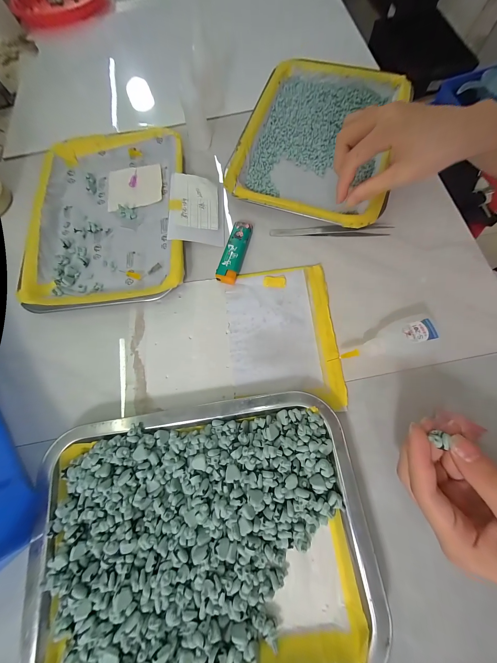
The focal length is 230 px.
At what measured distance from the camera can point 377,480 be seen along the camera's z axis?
0.20 metres

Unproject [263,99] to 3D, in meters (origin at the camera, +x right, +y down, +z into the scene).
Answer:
(0.021, -0.316, 0.313)

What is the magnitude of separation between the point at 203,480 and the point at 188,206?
28.7 cm

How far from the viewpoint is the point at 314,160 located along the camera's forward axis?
11.82 inches

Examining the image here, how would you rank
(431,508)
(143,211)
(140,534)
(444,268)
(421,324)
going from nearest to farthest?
(431,508)
(140,534)
(421,324)
(444,268)
(143,211)

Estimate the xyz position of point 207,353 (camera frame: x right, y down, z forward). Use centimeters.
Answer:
(-4.2, 2.3, 23.8)

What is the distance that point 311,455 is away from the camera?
0.19 m

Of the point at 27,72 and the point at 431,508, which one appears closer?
the point at 431,508

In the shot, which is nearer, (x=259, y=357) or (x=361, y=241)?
(x=259, y=357)

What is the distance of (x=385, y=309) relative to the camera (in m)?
0.24

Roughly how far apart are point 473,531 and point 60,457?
31.3cm

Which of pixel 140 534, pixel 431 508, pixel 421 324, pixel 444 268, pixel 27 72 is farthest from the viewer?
pixel 27 72

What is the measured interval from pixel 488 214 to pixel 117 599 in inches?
38.24

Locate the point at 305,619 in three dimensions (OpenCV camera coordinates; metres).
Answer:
(0.044, 0.220, 0.175)

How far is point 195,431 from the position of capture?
0.21m

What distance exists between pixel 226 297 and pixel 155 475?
177 millimetres

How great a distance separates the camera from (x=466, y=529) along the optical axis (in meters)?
0.14

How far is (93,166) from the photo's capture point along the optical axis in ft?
1.05

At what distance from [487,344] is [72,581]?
0.41m

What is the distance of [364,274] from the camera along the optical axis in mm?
255

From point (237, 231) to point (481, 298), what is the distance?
27.2 centimetres

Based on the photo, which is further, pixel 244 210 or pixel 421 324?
pixel 244 210

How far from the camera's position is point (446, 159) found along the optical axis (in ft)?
0.68
